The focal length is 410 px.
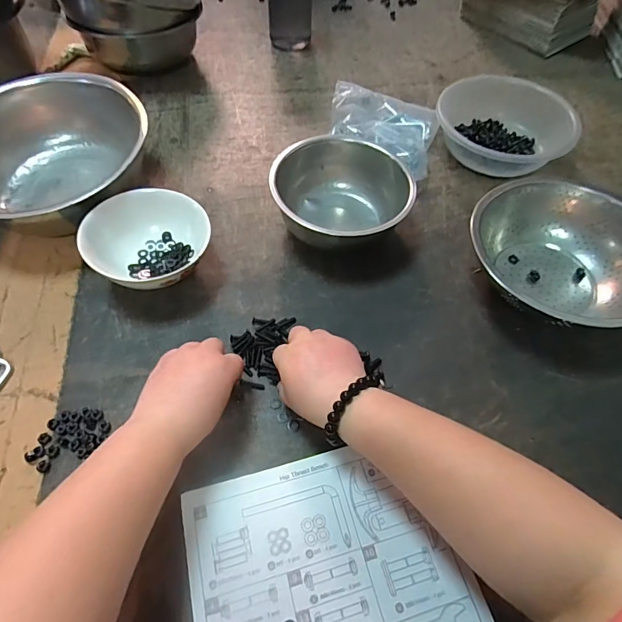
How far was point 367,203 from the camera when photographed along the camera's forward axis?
0.566m

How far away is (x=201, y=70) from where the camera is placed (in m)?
0.749

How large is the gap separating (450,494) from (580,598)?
80 millimetres

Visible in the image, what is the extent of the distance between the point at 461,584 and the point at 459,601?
1.1 centimetres

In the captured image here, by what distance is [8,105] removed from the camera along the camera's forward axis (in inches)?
19.23

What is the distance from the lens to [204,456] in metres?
0.377

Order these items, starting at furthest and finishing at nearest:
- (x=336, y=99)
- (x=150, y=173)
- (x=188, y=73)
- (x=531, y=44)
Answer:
(x=531, y=44) > (x=188, y=73) > (x=336, y=99) > (x=150, y=173)

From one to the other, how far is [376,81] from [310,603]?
787mm

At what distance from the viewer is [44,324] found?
17.79 inches

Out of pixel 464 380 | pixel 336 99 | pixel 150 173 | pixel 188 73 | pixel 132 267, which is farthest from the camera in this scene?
pixel 188 73

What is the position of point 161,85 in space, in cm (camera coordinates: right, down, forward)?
(-25.9, -39.0, 71.7)

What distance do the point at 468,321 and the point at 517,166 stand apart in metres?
0.266

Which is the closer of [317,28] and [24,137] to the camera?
[24,137]

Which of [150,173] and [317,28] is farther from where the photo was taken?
[317,28]

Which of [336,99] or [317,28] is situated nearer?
[336,99]

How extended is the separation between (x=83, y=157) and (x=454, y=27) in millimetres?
770

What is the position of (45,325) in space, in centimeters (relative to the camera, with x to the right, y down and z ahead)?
(-28.9, 1.6, 45.1)

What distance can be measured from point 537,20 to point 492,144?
374 mm

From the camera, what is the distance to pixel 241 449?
387 millimetres

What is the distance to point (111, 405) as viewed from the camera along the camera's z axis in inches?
15.88

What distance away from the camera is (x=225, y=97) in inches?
27.74

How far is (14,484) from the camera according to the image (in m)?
0.365

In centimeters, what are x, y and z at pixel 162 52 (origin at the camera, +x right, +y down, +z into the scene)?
(-25.4, -44.1, 70.7)
